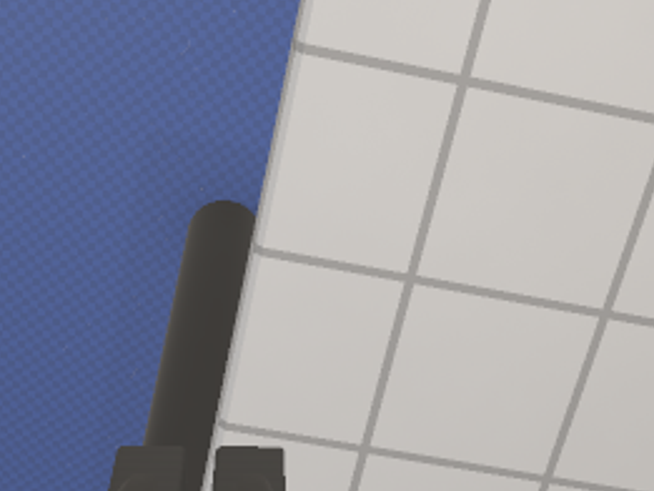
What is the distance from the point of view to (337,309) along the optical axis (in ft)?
1.020

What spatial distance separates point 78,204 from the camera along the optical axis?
1.289 m

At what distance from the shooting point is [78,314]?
1.344 m

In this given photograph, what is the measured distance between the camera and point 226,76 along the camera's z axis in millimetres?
1238
